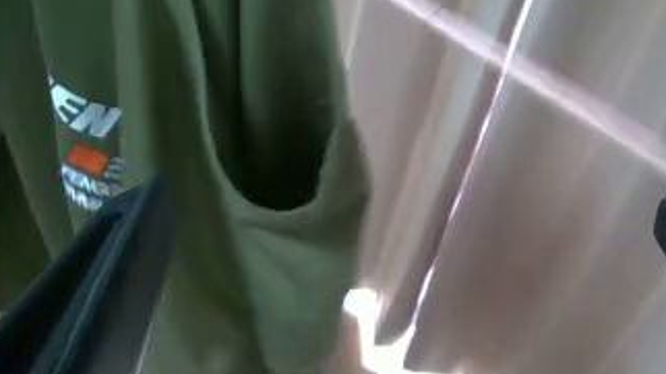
Which has the larger distance to the camera, the surface at (433, 240) or the surface at (638, 265)? Tell me briefly.
It's the surface at (433, 240).
Which is further into the scene, the surface at (636, 122) or the surface at (398, 319)? Tell me briefly.
The surface at (398, 319) is deeper.
is the surface at (664, 19) more distant from the lens than the surface at (416, 282)
Return a boolean.
false
